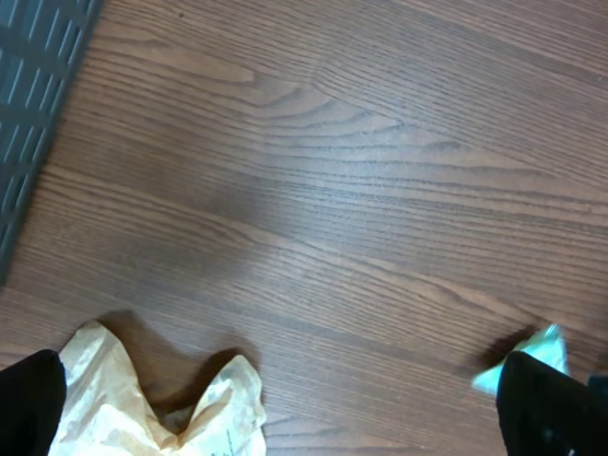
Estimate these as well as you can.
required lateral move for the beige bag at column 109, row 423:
left
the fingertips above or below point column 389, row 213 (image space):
below
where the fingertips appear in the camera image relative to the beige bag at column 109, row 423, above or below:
above
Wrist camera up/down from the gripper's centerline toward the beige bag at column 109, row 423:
down
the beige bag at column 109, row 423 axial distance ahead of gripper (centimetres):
14
